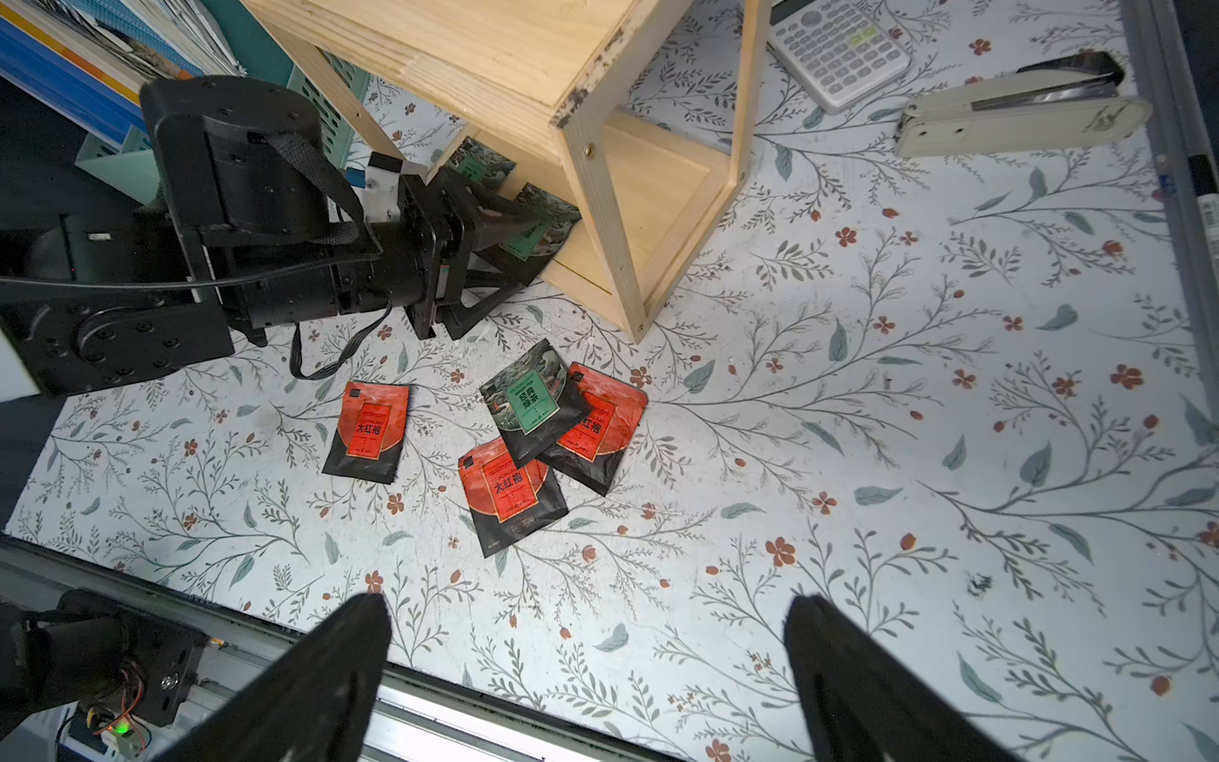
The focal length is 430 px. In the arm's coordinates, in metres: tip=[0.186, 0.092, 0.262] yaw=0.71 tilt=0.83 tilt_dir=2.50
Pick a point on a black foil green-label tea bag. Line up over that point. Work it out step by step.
Black foil green-label tea bag: pixel (535, 403)
Spot straight below the gripper: (671, 560)
Gap right in the image ≈ -0.114 m
Gap up in the image ≈ 0.122 m
Image right, in the arm's axes = (cos(yaw), sin(yaw)) = (cos(0.71), sin(0.71)) = (0.758, 0.652)
Image up, in the arm's axes = (-sin(yaw), cos(yaw)) = (-0.652, 0.758)
Move = gap right * image right + gap up * image up = -0.114 * (0.758, 0.652) + 0.122 * (-0.652, 0.758) = (-0.166, 0.018) m
Target = tip + move = (0.186, 0.092) + (-0.166, 0.018) = (0.020, 0.110) m
Distance to move = sqrt((-0.166)^2 + 0.018^2) = 0.167 m
Lined up before moving (within 0.02 m)? 0.167 >= 0.02, so no
